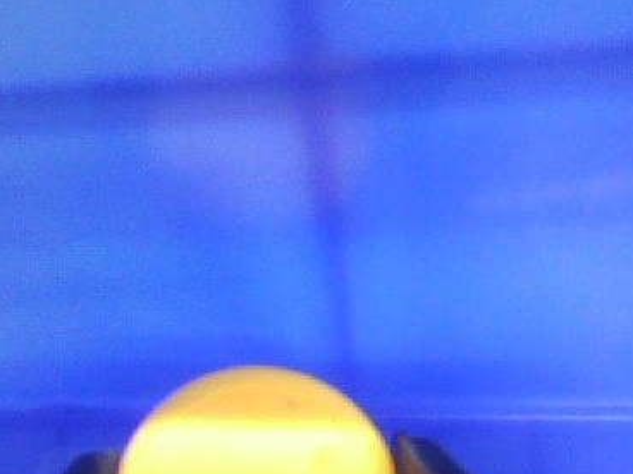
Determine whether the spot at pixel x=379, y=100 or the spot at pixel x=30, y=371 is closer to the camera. the spot at pixel x=379, y=100
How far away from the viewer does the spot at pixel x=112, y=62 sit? about 68 millimeters
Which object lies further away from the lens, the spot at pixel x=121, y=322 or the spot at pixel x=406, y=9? the spot at pixel x=121, y=322
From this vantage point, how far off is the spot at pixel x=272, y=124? about 76 millimeters
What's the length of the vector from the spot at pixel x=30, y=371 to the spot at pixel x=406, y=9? about 124 millimeters
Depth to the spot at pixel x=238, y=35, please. about 65 millimeters
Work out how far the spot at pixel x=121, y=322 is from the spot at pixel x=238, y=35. about 75 millimeters
